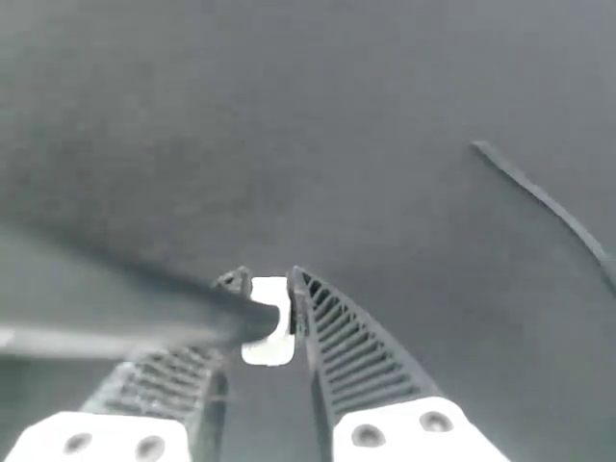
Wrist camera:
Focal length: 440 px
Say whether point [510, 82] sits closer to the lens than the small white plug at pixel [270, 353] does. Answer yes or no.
No
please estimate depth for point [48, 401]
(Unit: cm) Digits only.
17.0
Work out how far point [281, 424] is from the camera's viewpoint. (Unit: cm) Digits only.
18.3
